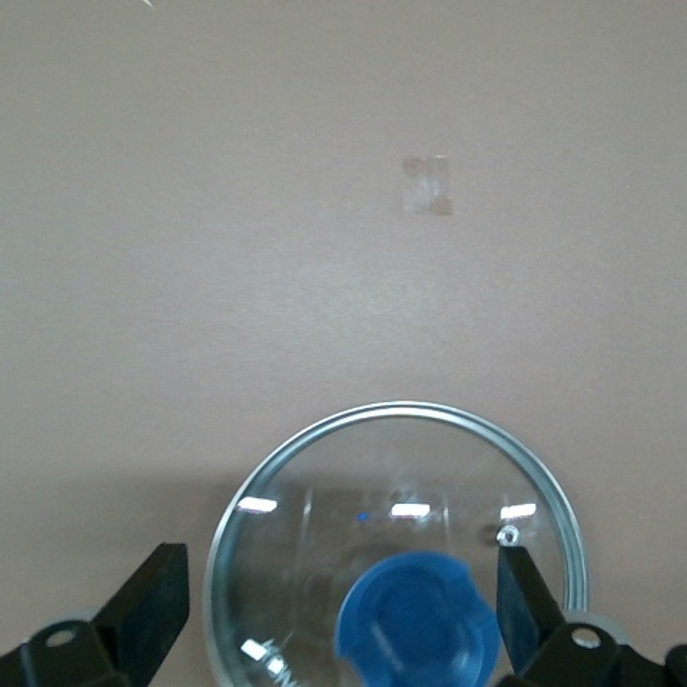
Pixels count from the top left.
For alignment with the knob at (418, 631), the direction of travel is right.
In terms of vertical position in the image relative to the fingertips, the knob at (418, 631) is further down.
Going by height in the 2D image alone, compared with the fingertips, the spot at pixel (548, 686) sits lower.
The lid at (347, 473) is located 9cm from the end effector's fingertips.
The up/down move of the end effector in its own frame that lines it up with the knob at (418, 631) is 4cm down.
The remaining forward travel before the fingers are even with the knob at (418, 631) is 3cm.
